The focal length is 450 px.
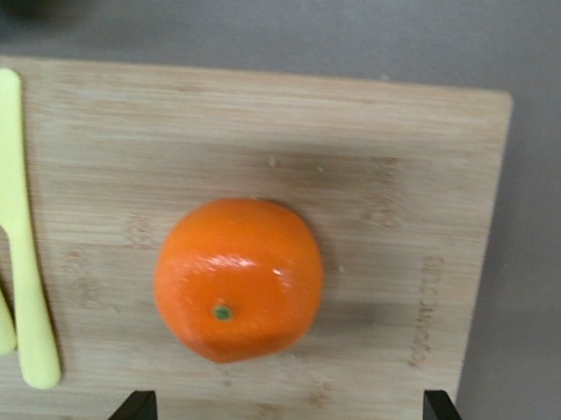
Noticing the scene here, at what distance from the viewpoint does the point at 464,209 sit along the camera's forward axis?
8.60 inches

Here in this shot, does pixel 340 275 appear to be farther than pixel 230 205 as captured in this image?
Yes

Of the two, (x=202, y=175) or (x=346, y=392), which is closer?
(x=202, y=175)

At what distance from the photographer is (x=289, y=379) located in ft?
0.83

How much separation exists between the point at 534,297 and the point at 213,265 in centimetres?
18.4

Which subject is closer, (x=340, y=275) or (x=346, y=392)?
(x=340, y=275)

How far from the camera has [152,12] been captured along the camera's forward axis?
22.0 centimetres

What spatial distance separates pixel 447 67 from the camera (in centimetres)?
21.5

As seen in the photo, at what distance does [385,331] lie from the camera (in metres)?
0.24

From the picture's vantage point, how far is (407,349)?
9.55 inches

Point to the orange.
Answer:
(239, 279)

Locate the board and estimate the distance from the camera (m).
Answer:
(409,178), 0.217 m

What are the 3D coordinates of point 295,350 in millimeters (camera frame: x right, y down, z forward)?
(9, 79, 249)

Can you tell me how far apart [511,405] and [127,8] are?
30.7cm

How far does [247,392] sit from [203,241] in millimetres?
121

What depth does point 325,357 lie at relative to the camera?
248 mm

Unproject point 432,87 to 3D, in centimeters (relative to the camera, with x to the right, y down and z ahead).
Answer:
(7.1, -5.7, 20.6)

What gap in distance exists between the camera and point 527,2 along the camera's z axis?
20.4cm

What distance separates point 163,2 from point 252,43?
45 millimetres
